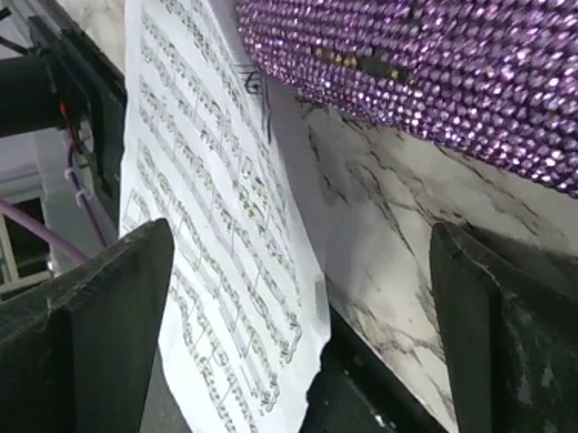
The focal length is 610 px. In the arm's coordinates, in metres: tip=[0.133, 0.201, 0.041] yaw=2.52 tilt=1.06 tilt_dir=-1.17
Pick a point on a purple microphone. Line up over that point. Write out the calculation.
Purple microphone: at (563, 45)
Going straight down, the gripper lands at: (397, 201)
Gap right in the picture ≈ 0.066 m
Gap up in the picture ≈ 0.059 m
Picture right, in the arm's axes = (cos(yaw), sin(yaw)) = (cos(2.52), sin(2.52)) = (-0.813, 0.582)
Picture up, in the arm's axes = (-sin(yaw), cos(yaw)) = (-0.582, -0.813)
Move = gap right · picture right + gap up · picture up = 0.066 · (-0.813, 0.582) + 0.059 · (-0.582, -0.813) = (-0.088, -0.010) m
New position = tip + move = (0.133, 0.201) + (-0.088, -0.010) = (0.045, 0.191) m
Length of the move = √((-0.088)² + (-0.010)²) = 0.089 m
Lined up before moving (within 0.02 m)? 0.089 ≥ 0.02, so no
